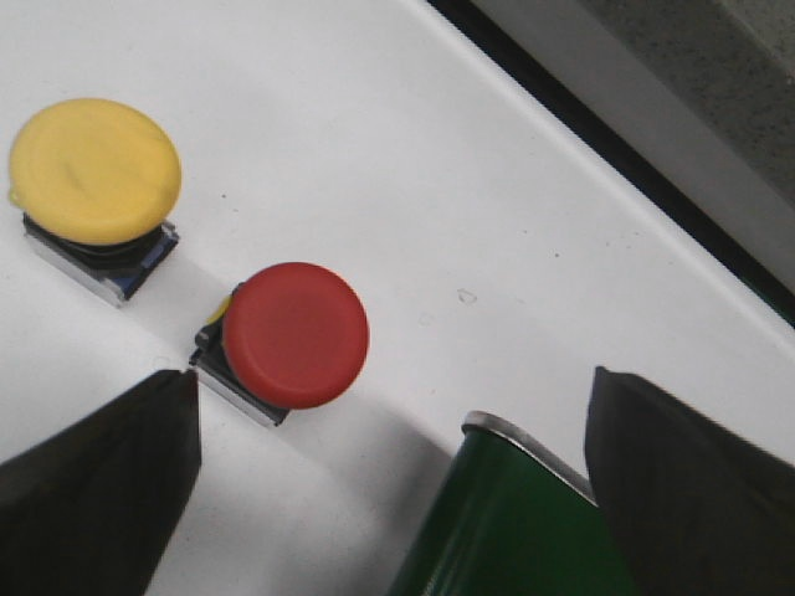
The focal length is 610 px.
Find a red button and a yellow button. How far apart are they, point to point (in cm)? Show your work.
Red button: pixel (296, 334), depth ≈ 16.0 cm
Yellow button: pixel (95, 169), depth ≈ 15.1 cm
Gap in the image plane ≈ 6.4 cm
Depth gap = 16.0 - 15.1 = 0.9 cm
Total distance = sqrt(gap in the image plane^2 + depth gap^2) = sqrt(6.4^2 + 0.9^2) = 6.5 cm
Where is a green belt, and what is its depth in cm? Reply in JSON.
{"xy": [508, 523], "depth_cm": 17.4}
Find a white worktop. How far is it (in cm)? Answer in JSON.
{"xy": [373, 149], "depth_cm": 27.3}
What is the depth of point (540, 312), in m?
0.285
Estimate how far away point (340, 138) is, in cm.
26.8
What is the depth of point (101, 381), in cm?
20.6
